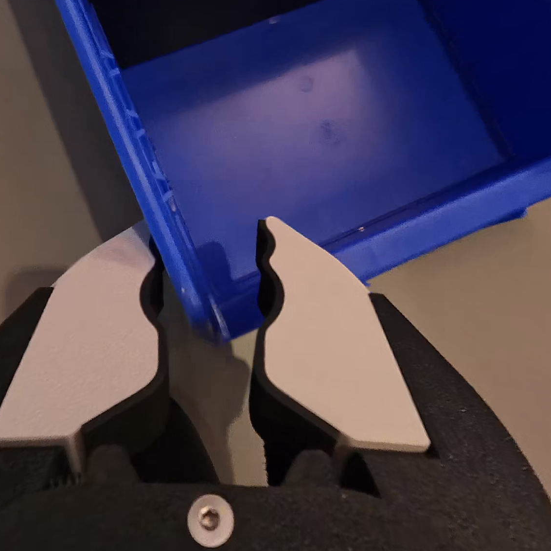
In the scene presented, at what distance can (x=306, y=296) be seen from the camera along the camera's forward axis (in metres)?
0.096

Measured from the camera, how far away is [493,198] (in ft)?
0.567

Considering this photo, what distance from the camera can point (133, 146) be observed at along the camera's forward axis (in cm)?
10.0

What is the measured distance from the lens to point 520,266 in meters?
0.234

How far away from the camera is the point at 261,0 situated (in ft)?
0.634

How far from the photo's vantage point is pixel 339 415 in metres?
0.071

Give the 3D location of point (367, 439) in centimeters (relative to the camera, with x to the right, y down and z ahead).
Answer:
(1.4, 2.6, 6.9)

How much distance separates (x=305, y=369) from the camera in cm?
7.8

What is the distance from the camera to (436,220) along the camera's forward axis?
0.548 ft

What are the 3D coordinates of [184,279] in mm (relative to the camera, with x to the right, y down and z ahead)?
(-26, 1, 106)

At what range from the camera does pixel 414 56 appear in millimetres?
230

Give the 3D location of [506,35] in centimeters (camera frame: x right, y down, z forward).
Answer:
(11.3, -12.2, 21.0)
